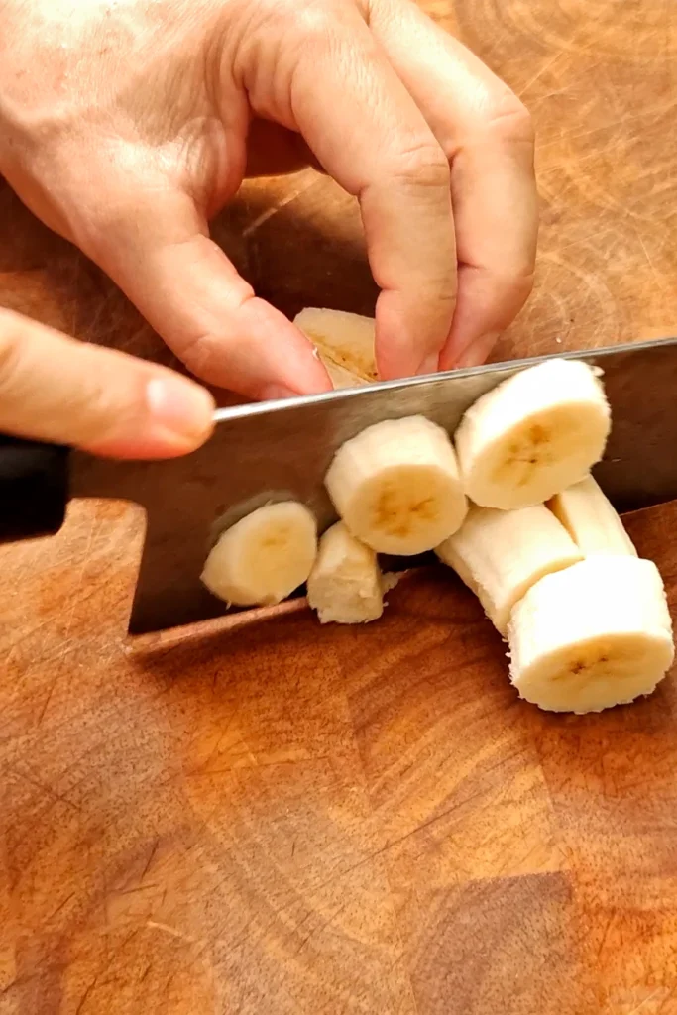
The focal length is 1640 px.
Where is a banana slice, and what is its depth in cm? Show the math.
Pixel: (534, 434)
Opposite edges: (465, 490), (599, 382)
Size in pixels = √((599 − 465)² + (490 − 382)²) = 172 px
Physical size ≈ 3.3 cm
Depth = focal length × physical size ÷ size in pixels = 1640 × 3.3 ÷ 172 = 31.5 cm
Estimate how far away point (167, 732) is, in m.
0.33
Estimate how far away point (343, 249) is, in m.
0.39
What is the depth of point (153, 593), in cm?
33.1
